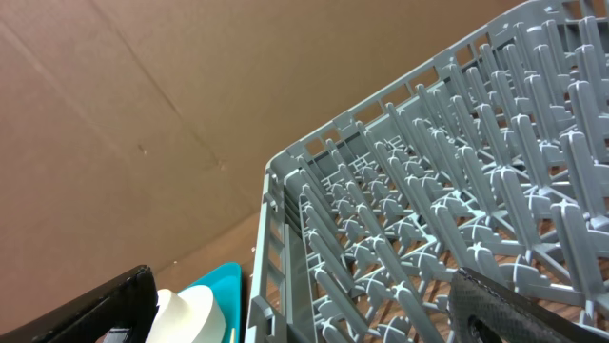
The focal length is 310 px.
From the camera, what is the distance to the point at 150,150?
58.8 cm

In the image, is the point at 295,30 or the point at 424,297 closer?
the point at 424,297

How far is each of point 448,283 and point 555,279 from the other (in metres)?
0.075

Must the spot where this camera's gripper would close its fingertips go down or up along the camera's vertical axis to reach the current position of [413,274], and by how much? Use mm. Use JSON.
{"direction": "down", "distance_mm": 58}

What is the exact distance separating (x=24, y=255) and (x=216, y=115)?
20.37 inches

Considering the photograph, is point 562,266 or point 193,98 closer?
point 562,266

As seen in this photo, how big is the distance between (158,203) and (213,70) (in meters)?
0.292

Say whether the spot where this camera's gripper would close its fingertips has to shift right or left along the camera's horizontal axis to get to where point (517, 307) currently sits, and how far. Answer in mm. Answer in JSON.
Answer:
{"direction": "right", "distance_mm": 48}

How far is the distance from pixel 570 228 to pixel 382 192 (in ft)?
0.737

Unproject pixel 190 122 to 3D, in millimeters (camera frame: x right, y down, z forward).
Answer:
(-208, -89, 577)

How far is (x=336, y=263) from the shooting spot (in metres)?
0.308

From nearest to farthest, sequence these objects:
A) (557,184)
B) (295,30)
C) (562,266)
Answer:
1. (562,266)
2. (557,184)
3. (295,30)

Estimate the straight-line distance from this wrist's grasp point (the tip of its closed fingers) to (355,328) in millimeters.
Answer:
188

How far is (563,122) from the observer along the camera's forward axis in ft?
1.072

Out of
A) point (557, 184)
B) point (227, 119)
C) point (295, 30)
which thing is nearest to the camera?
point (557, 184)

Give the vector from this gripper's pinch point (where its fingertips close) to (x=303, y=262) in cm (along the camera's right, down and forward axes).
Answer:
(0.2, 7.7, 28.1)

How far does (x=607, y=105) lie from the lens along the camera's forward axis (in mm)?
299

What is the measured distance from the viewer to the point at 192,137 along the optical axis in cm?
58.8

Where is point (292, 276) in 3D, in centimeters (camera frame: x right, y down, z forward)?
(-1.0, 11.1, 32.3)

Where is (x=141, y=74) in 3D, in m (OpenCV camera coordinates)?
(-0.282, -0.168, 0.539)

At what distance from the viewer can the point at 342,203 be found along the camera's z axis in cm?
42.8

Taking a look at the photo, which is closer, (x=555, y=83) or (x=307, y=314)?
(x=307, y=314)

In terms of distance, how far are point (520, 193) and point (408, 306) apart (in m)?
0.128

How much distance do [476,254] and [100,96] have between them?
0.614 metres

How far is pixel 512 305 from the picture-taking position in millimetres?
68

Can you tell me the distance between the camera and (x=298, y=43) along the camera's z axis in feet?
1.783

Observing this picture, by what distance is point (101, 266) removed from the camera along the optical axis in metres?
0.672
